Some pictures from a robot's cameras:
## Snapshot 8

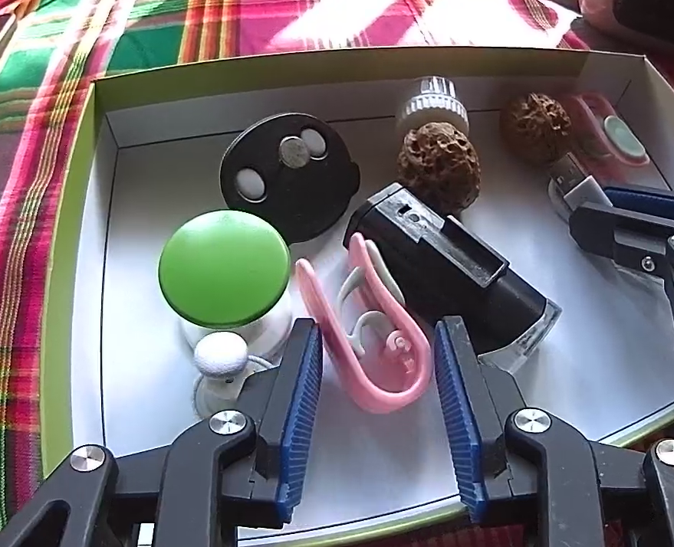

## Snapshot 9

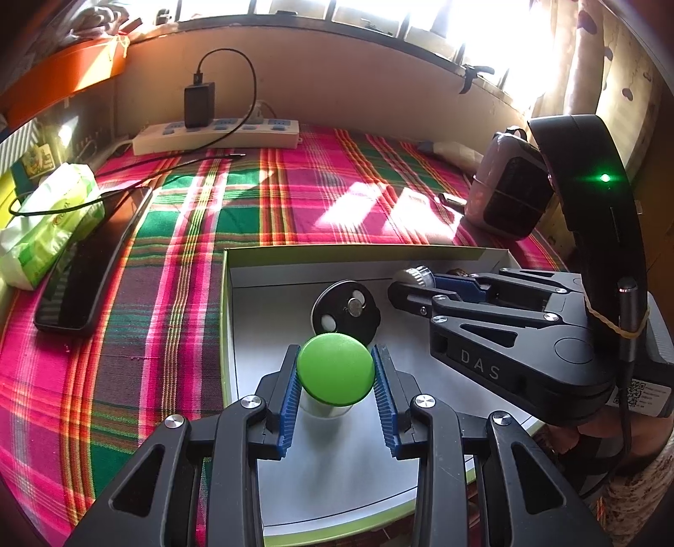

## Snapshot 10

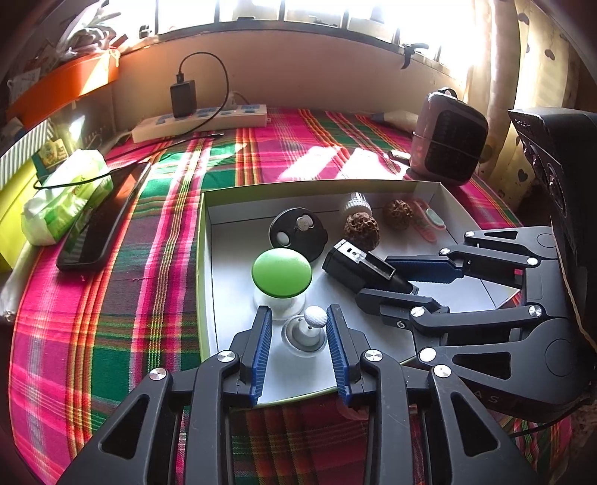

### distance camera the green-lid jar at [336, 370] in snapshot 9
Around 0.10 m.

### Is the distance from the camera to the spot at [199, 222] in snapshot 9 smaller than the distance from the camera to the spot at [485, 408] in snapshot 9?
No.

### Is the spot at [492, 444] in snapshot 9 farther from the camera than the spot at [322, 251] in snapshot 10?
No.

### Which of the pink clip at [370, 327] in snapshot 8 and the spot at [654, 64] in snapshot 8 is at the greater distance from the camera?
The spot at [654, 64] in snapshot 8.

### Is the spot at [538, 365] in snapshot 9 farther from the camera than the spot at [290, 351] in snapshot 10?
No.

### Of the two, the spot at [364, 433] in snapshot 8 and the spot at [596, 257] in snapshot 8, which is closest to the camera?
The spot at [364, 433] in snapshot 8.

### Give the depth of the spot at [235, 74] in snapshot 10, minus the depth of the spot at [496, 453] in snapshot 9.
0.32 m.

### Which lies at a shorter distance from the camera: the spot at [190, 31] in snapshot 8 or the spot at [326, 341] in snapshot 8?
The spot at [326, 341] in snapshot 8.

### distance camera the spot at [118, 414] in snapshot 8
Around 0.12 m.

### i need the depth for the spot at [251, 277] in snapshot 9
Around 0.16 m.

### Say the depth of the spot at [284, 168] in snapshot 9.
Around 0.28 m.

